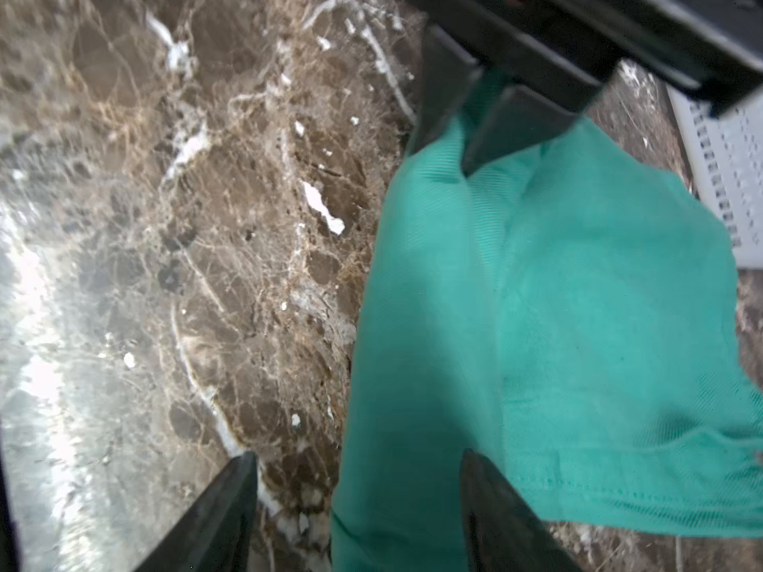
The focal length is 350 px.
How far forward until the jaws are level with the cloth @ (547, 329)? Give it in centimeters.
9.2 centimeters.
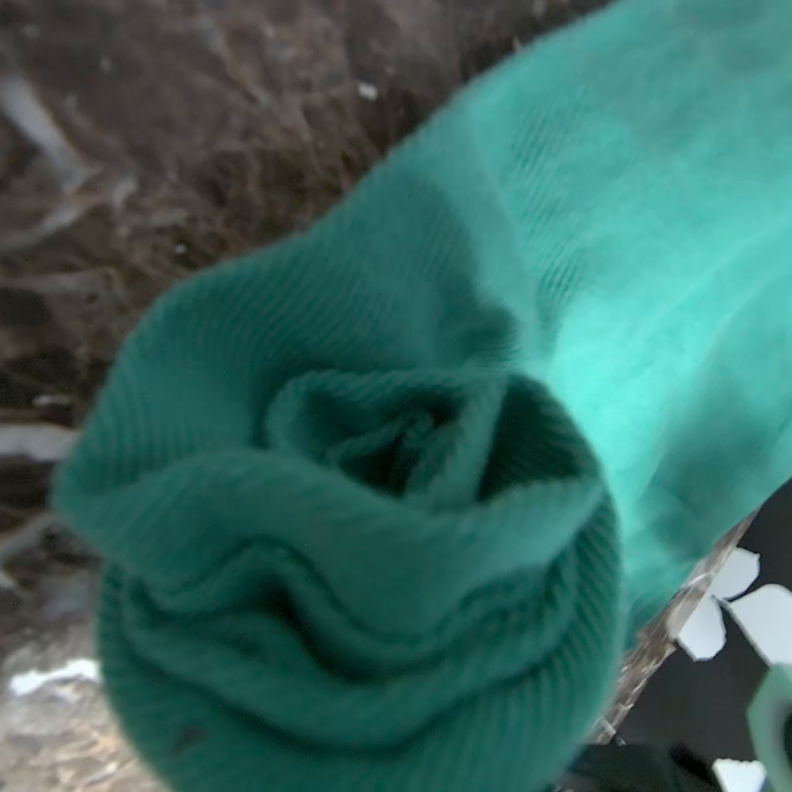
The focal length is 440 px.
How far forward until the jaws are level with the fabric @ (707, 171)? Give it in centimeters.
4.4 centimeters.
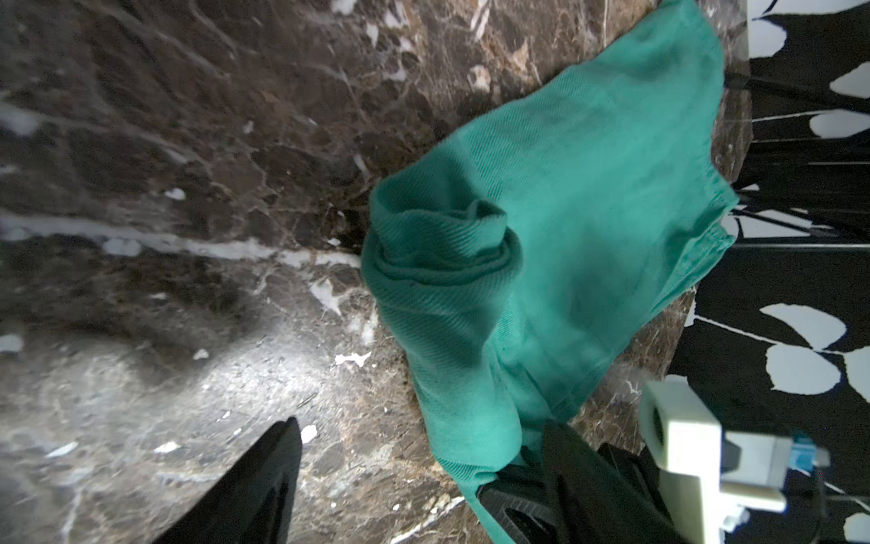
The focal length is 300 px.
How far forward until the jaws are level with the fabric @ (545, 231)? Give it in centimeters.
12.2 centimeters.
